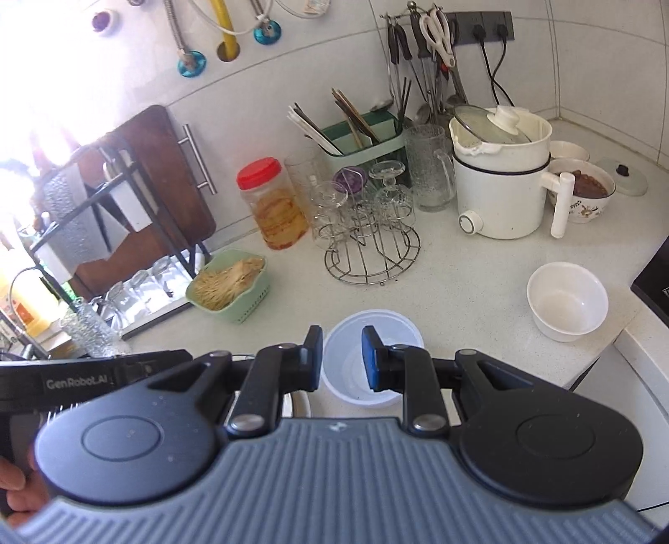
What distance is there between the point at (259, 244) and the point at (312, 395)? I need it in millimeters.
Roughly 390mm.
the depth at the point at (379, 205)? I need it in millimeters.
Estimated at 515mm.
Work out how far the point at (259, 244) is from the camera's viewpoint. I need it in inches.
Roughly 26.2in from the viewpoint.
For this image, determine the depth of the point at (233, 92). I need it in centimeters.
It's roughly 51.9cm from the lens.
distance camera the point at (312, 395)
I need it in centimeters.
Looks like 36.6cm.
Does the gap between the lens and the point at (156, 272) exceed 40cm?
Yes
